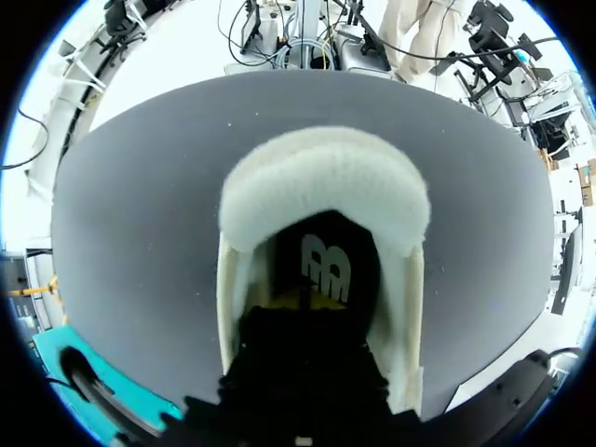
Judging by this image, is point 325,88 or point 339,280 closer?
point 339,280

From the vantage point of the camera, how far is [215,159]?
150 millimetres

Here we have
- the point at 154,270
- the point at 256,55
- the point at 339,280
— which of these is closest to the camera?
the point at 339,280

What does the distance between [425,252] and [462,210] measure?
66mm

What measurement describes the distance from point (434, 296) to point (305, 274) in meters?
0.134

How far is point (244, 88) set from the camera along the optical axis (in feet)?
0.510

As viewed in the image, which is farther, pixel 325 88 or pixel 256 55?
pixel 256 55

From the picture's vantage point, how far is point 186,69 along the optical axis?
968 mm

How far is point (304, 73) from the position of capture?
15.8 centimetres

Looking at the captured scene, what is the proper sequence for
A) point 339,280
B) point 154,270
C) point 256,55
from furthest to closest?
point 256,55, point 154,270, point 339,280

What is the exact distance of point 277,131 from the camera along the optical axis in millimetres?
152

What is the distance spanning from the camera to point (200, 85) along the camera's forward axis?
156 mm

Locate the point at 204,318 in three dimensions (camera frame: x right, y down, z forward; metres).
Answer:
(-0.086, 0.088, 0.140)

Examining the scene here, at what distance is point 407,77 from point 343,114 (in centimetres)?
132.5

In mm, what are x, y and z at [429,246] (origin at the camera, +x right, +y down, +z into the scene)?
(112, 24, 146)

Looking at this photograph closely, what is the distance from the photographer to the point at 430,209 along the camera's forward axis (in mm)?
149

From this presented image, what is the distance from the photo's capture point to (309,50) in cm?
68.1

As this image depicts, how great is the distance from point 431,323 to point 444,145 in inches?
7.12

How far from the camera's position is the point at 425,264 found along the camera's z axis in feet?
0.476

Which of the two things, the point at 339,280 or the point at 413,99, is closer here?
the point at 339,280

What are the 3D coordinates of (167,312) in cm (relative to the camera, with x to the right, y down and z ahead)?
(-13.1, 9.0, 14.0)

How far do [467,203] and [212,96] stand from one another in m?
0.284

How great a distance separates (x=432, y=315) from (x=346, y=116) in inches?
7.99
